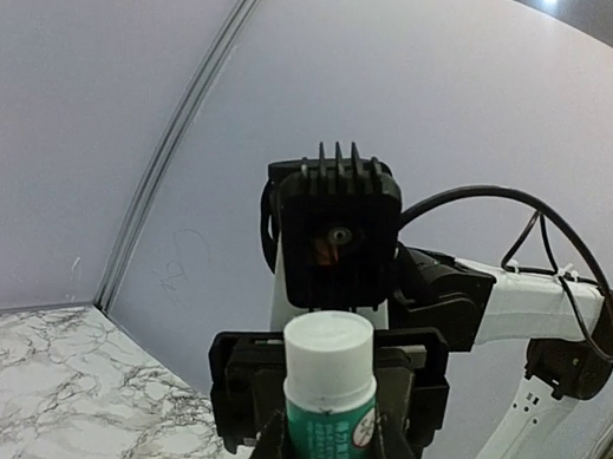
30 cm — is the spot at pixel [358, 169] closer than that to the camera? yep
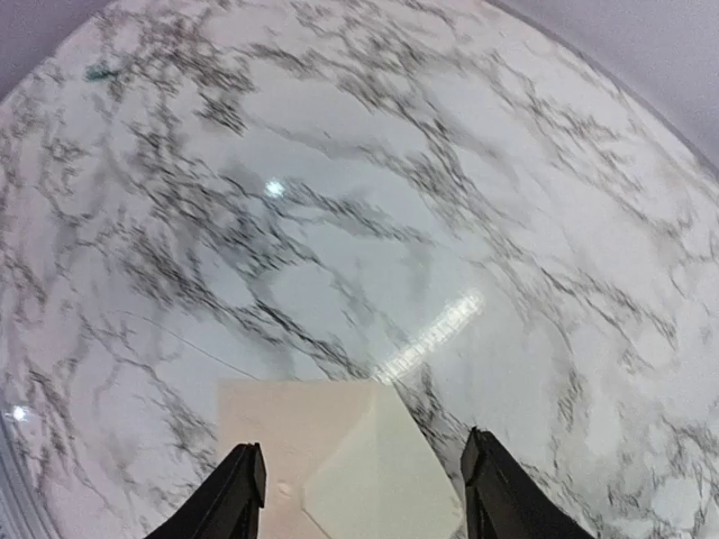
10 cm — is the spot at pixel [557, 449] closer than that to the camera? nope
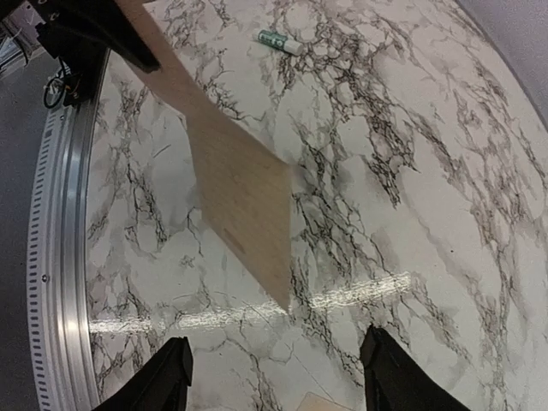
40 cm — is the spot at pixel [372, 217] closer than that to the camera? yep
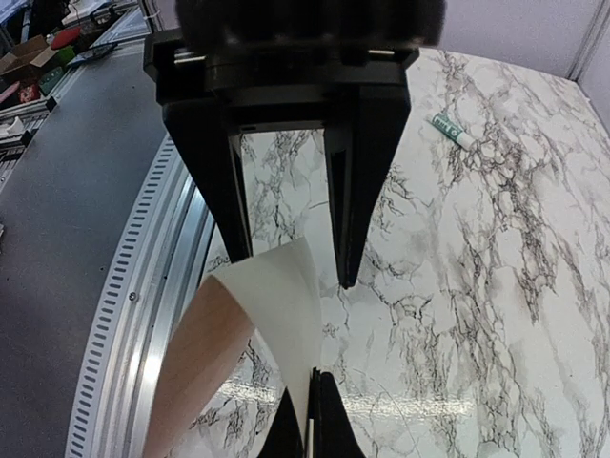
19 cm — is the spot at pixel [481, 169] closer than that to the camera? nope
